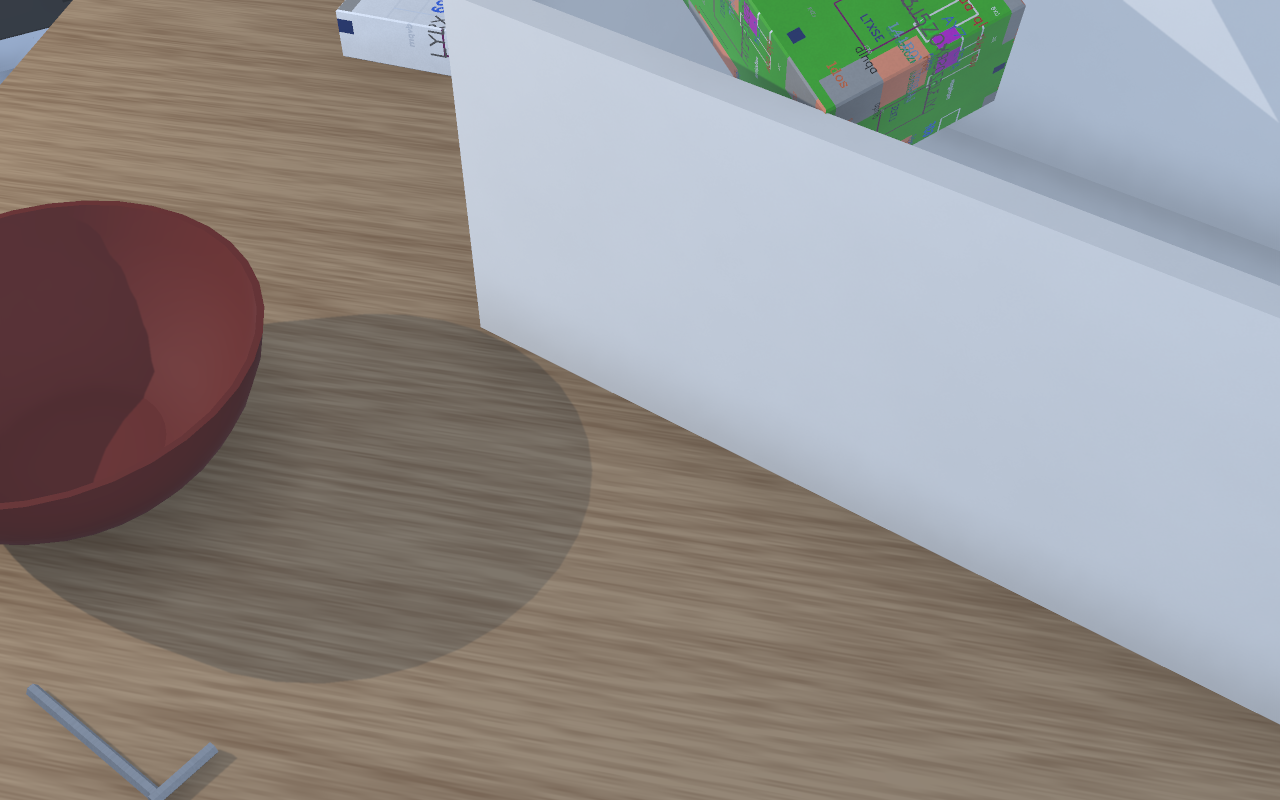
The hex key @ (116, 757) lies at roughly 21.9 inches from the camera.
Of the two, the spot at pixel (1002, 597) and the spot at pixel (1082, 342), the farther is the spot at pixel (1002, 597).
Measured in 3D, the distance from the hex key @ (116, 757) to the spot at pixel (1177, 398) is 14.8 inches.
